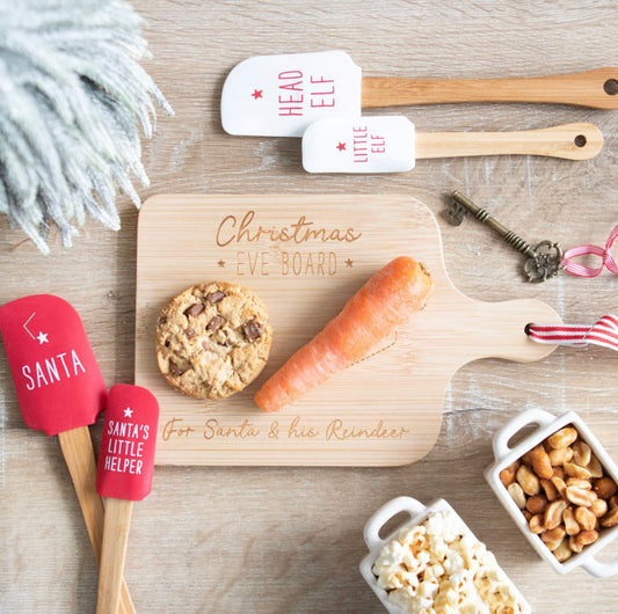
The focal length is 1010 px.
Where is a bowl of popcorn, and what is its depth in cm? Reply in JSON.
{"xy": [434, 564], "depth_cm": 61.1}
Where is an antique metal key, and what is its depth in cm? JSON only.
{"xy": [536, 255], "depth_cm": 68.0}
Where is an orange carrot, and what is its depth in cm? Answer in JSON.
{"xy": [350, 333], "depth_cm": 65.5}
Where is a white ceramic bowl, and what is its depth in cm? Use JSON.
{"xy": [414, 520], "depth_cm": 62.6}
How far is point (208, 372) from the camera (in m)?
0.66
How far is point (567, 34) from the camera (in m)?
0.69
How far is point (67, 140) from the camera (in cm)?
55.0
